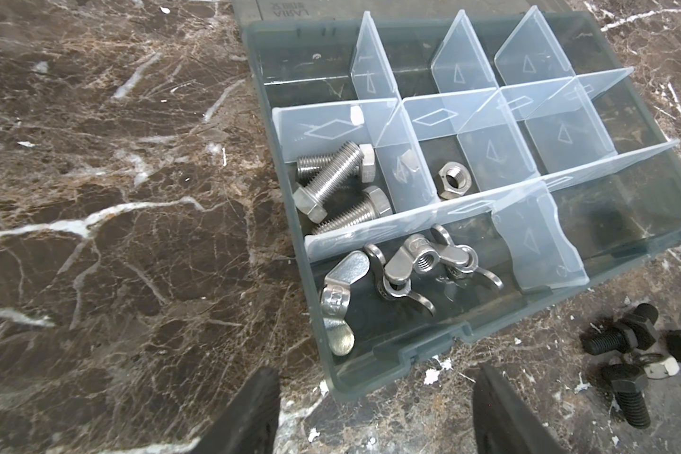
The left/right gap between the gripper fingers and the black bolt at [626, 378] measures 16.7 centimetres to the right.
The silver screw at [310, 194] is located 11.4 centimetres from the end effector's fingertips.
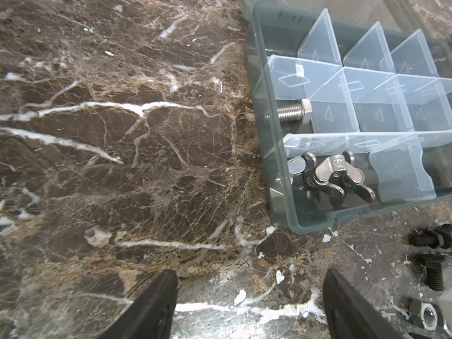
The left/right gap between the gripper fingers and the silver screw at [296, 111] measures 4.9 centimetres to the right.
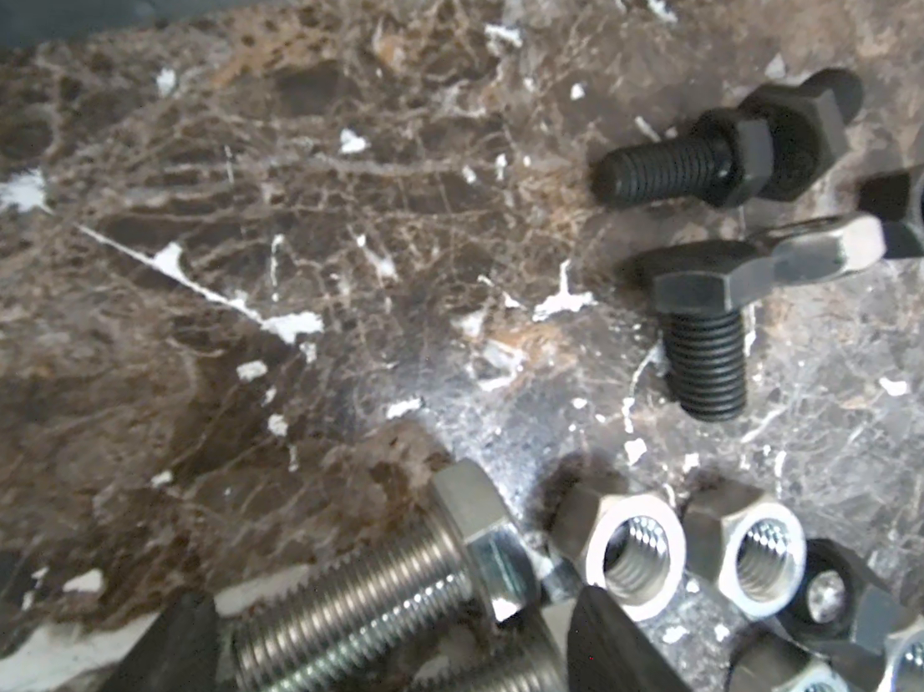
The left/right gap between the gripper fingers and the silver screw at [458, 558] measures 1.2 centimetres to the right.
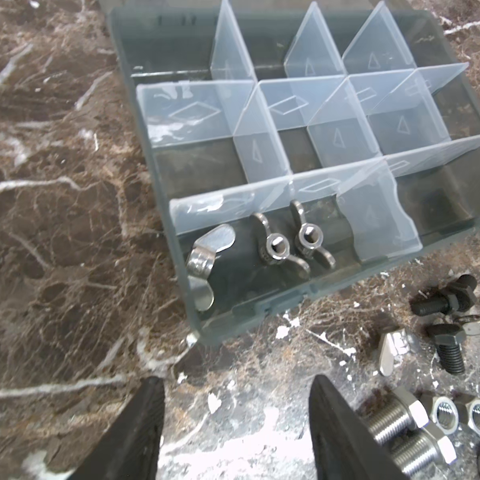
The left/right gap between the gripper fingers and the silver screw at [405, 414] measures 11.5 centimetres to the right.
